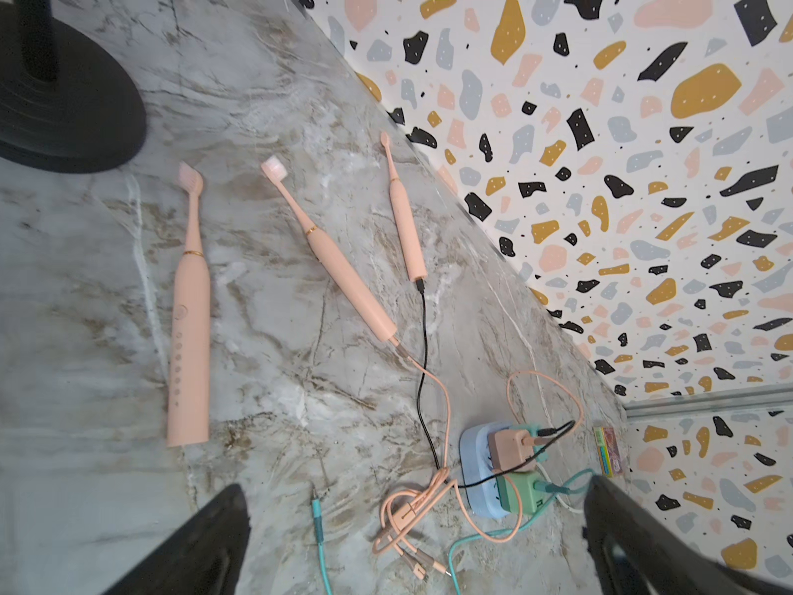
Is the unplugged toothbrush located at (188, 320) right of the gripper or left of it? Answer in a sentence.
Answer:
Compared with the jaws, the unplugged toothbrush located at (188, 320) is off to the left.
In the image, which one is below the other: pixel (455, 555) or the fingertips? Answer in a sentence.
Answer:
In the image, pixel (455, 555) is below the fingertips.
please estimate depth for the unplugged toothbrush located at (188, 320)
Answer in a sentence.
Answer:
The camera's distance to the unplugged toothbrush located at (188, 320) comes out to 24.4 cm.
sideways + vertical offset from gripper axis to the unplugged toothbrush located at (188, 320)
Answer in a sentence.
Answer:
The sideways and vertical offset from the gripper's axis to the unplugged toothbrush located at (188, 320) is 16.3 cm to the left and 2.9 cm down.
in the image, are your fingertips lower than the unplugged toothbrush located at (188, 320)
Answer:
Yes.
